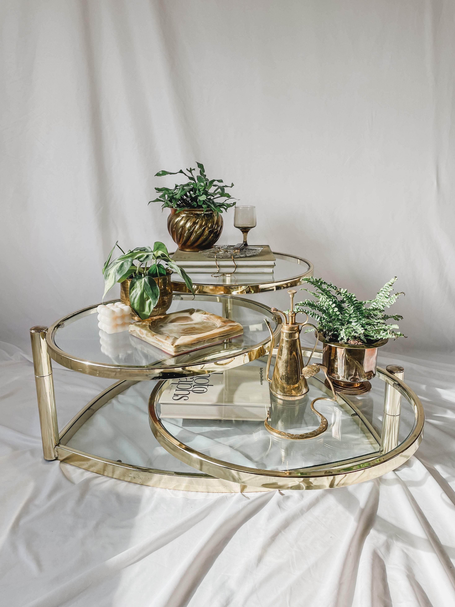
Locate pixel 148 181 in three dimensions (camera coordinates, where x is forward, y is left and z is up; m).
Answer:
(2.12, 0.36, 0.55)

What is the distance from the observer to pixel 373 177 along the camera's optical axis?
212cm

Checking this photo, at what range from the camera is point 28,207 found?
220cm

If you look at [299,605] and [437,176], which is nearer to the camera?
[299,605]

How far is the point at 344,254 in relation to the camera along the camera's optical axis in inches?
87.3

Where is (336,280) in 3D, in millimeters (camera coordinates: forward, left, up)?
(2252, -520, 109)

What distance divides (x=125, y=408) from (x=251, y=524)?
616mm

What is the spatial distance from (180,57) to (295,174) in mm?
702

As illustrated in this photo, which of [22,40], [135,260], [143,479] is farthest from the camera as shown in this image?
[22,40]

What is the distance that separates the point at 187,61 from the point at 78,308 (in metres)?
1.24

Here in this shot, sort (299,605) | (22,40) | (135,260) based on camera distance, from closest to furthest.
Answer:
(299,605)
(135,260)
(22,40)

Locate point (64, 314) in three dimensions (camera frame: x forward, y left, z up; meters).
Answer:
(2.32, 0.80, -0.05)

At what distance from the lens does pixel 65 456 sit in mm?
1324

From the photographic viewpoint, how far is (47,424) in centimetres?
129

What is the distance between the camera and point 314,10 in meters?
1.97

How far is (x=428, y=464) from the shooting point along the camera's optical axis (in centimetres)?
132

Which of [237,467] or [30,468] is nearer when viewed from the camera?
[237,467]

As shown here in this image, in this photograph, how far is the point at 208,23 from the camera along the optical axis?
1990 mm

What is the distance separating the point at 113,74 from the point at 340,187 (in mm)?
1108

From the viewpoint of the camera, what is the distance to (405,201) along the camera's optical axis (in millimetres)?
2139

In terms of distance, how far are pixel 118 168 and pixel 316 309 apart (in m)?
1.29

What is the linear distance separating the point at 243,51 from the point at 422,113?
82 cm
